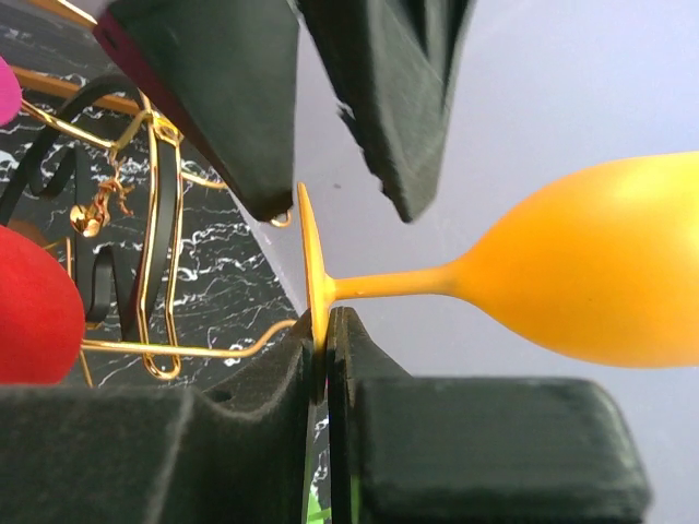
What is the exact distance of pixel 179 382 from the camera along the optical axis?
502 mm

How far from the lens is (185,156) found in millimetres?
717

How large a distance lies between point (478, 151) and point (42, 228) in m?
0.562

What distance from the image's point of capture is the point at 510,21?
581 millimetres

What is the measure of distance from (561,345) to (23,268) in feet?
0.643

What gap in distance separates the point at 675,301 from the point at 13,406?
0.506ft

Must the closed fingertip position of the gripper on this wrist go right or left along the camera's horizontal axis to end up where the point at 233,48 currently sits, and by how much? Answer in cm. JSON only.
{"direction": "left", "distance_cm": 2.4}

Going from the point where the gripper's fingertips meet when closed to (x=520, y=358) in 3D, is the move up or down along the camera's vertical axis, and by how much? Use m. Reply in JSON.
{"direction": "down", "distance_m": 0.123}

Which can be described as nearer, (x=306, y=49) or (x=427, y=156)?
(x=427, y=156)

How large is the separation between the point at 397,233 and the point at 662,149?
367mm

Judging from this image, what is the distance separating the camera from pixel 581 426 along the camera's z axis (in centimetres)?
3.2

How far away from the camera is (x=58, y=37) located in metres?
0.617

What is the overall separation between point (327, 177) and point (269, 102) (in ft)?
1.954

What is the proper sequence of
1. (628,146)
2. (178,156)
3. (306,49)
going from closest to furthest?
(178,156) < (628,146) < (306,49)

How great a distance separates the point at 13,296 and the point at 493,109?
60.8 cm

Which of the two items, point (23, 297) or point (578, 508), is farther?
point (23, 297)

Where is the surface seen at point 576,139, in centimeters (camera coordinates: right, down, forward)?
(30.4, -17.1, 57.3)

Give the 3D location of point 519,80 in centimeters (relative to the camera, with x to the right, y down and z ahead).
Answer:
(23.4, -25.7, 59.0)

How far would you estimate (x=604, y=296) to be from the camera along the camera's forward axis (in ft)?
0.434

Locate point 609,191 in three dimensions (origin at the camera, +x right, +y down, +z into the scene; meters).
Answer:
(0.083, -0.024, 0.135)

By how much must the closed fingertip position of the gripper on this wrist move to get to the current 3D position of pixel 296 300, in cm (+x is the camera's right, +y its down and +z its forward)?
(-8.7, 4.4, 60.9)

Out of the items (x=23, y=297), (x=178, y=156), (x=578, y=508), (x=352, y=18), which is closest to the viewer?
(x=578, y=508)

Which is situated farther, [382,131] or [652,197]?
[652,197]

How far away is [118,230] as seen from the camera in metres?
0.539

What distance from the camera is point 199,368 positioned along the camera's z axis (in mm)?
533

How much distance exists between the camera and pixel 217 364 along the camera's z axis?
0.560 meters

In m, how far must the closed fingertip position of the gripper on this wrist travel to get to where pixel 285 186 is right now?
0.047
